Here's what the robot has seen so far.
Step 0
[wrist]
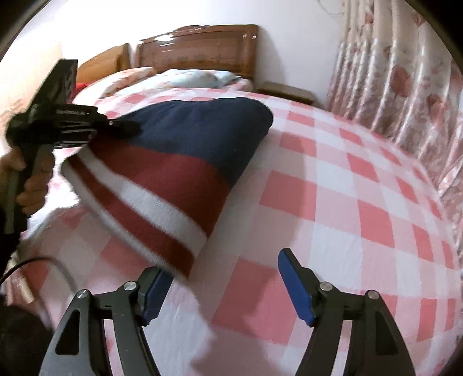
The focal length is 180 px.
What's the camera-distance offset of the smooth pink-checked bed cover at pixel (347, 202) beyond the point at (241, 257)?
3.9 centimeters

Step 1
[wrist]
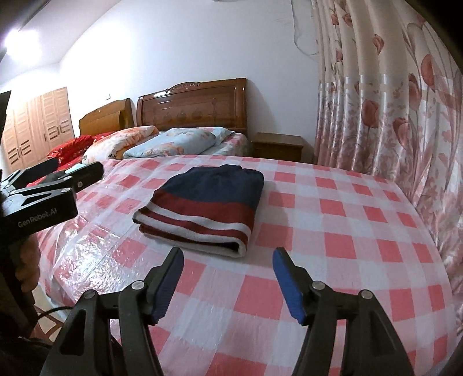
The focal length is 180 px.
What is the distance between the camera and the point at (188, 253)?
26.4 centimeters

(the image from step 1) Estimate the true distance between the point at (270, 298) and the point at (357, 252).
17.1 centimeters

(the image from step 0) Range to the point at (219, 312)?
10.7 centimeters

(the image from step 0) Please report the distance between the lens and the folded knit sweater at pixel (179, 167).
13.0 centimeters

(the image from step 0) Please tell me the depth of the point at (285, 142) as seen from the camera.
24.5 centimeters

